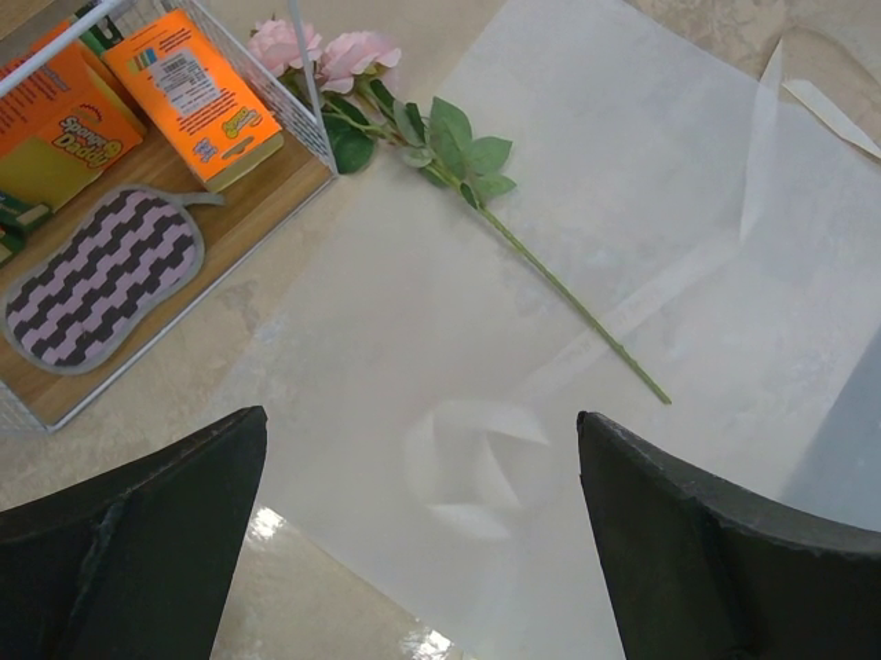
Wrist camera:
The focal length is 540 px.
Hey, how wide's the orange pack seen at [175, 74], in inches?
2.7 in

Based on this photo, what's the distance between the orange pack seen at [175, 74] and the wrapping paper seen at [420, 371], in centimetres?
29.1 cm

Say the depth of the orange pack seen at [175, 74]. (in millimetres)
397 mm

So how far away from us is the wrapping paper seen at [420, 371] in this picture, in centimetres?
43.7 cm

